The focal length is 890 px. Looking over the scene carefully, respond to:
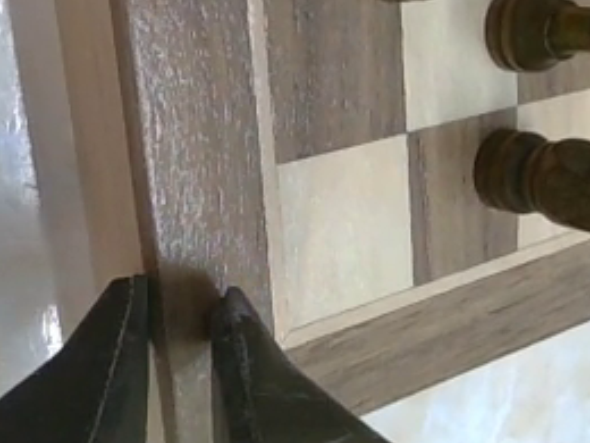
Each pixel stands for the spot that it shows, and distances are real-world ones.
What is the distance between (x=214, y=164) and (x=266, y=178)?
0.01m

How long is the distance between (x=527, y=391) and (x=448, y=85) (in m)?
0.11

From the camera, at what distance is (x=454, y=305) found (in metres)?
0.19

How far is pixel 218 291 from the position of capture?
0.491ft

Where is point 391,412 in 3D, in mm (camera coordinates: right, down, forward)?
(22, 45, 218)

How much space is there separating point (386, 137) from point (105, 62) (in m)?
0.06

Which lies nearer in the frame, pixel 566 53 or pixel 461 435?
pixel 566 53

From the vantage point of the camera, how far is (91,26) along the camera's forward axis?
0.440ft

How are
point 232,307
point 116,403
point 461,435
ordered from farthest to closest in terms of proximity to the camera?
1. point 461,435
2. point 232,307
3. point 116,403

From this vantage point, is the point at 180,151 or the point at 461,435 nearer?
the point at 180,151

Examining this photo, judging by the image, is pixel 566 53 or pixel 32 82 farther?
pixel 566 53

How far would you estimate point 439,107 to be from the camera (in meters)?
0.18

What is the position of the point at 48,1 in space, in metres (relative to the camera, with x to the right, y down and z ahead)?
(-0.042, -0.038, 0.146)

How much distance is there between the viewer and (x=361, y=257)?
0.17 metres

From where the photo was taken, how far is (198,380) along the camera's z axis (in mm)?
152

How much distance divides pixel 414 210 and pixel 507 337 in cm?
4.3

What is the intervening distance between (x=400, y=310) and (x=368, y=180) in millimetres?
29

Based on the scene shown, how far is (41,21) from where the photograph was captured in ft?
0.48

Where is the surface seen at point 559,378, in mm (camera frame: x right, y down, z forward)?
(72, 43, 257)

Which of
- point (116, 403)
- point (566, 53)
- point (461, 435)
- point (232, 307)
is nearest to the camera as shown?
point (116, 403)

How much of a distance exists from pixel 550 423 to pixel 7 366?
163 mm

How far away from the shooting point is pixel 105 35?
13.2 centimetres

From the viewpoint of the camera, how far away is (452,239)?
0.19 metres
